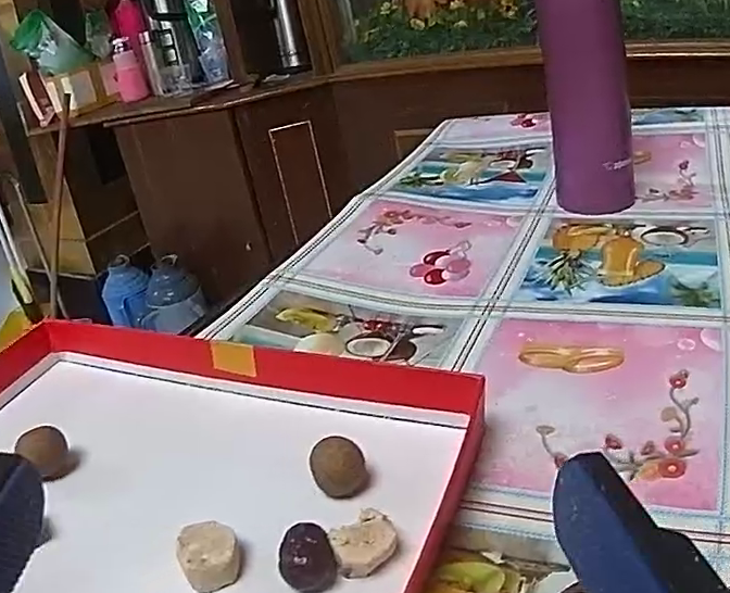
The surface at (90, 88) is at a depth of 70.7 in.
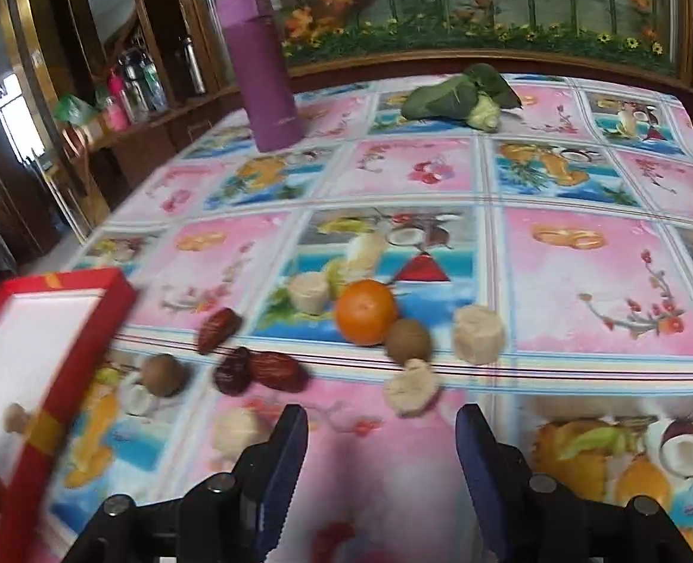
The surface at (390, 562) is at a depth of 4.0 in.
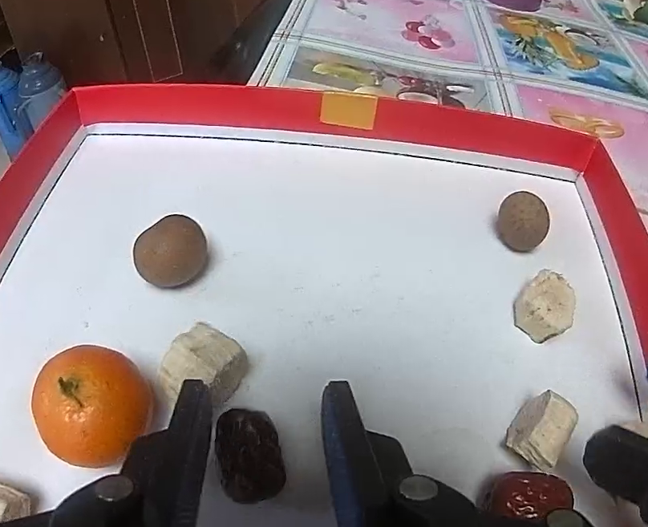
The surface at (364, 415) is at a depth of 5.8 in.
